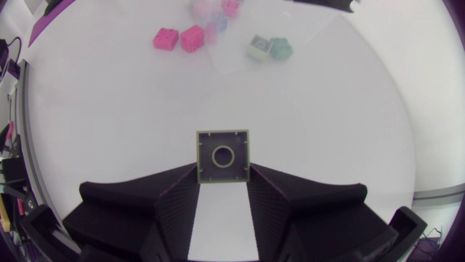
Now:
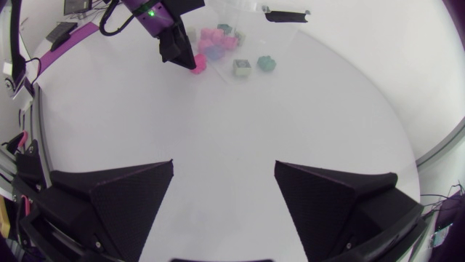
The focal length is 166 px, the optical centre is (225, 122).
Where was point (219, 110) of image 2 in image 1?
[207, 111]
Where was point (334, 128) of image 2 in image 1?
[347, 151]
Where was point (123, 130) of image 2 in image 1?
[94, 127]
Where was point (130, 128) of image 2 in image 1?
[101, 125]
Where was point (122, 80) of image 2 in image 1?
[100, 56]
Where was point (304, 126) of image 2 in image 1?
[314, 146]
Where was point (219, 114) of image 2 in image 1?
[206, 118]
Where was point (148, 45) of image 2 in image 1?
[138, 6]
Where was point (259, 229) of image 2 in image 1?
[228, 258]
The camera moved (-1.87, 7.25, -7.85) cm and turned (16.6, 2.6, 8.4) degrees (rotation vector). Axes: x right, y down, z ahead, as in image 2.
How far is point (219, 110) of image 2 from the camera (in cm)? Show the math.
Same point in image 1: (207, 111)
Lens distortion: small
With the camera's turn undone = (207, 111) rotated by (-16.6, -2.6, -8.4) degrees = (201, 163)
Disparity in y = 163 - 110 = 53 px
Pixels from centre = 163 - 122 = 41 px
Depth = (focal length · move down - pixels from centre · move ahead) / disparity = (166 · 7.25 - 41 · (-7.85)) / 53 = (1203.5 - (-321.85)) / 53 = 1525.35 / 53 = 28.8 cm
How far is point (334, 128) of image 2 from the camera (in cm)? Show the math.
Same point in image 1: (347, 151)
Lens distortion: too large to triangulate
Depth ≈ 29.7 cm
